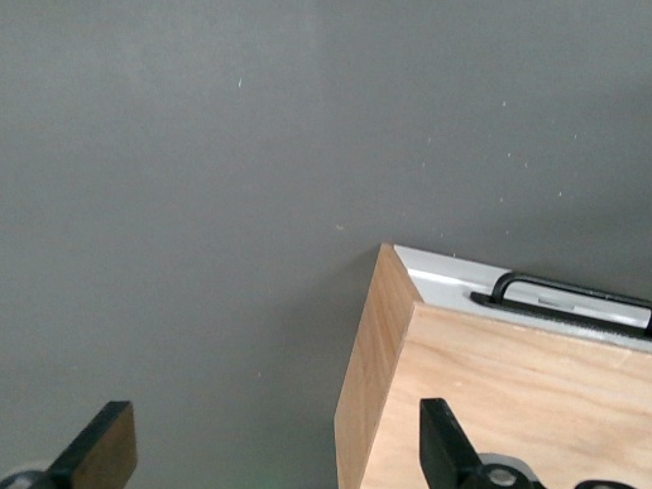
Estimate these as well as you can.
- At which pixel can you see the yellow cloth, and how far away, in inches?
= yellow cloth not found
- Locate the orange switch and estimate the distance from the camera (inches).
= no orange switch in this image
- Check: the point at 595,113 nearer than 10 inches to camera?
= no
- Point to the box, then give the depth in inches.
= 557,418, 17.1 inches
